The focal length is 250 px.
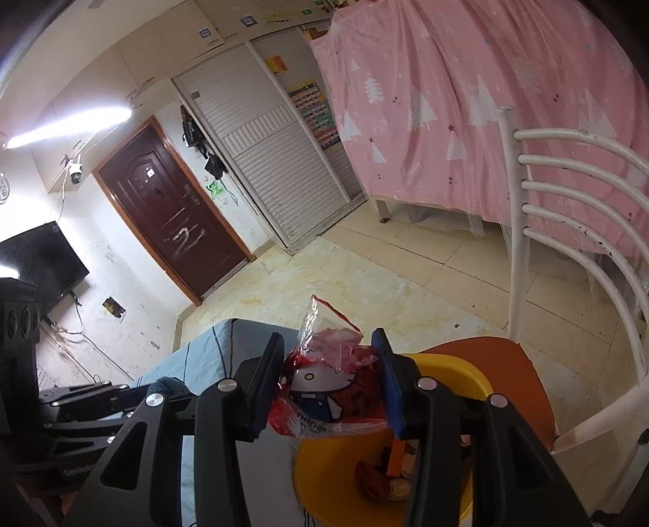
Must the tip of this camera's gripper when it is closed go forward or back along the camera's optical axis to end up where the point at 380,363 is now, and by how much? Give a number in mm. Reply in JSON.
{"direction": "back", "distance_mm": 34}

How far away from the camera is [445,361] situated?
0.813 ft

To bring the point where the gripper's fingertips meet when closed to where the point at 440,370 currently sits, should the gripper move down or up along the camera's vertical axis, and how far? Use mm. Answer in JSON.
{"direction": "down", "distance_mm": 71}

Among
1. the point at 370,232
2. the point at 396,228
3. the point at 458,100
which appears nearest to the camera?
the point at 458,100

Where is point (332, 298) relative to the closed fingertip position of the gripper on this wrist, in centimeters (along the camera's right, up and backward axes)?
(3.2, -9.6, -138.7)

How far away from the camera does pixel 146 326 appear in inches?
70.44

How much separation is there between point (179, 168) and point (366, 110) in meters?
1.937

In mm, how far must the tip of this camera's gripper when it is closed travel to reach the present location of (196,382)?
225

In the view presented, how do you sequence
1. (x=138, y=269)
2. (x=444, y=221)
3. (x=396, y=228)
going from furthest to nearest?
(x=138, y=269) > (x=396, y=228) > (x=444, y=221)

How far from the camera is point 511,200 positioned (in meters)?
0.272

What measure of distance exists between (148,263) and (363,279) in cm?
225.6

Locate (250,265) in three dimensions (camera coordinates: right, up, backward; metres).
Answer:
(-0.832, 0.126, -2.642)

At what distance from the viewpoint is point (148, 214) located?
2.064 m

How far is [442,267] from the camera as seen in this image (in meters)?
1.233

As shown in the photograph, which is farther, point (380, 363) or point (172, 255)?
point (172, 255)

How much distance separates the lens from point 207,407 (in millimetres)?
64

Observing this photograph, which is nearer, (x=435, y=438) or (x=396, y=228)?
(x=435, y=438)

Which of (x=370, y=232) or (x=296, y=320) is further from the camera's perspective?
(x=370, y=232)

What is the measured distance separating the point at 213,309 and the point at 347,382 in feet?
8.163

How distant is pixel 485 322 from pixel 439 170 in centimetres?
75.9

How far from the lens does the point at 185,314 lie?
2535 millimetres

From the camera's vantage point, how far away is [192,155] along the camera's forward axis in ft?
6.673

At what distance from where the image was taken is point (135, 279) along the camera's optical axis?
206.4 cm

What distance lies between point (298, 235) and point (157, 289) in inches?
67.16

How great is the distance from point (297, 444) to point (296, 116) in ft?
7.377

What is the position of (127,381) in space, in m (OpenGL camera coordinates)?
(-1.301, -0.681, -1.128)

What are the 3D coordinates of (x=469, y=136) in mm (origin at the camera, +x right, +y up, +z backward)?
(618, 612, -825)
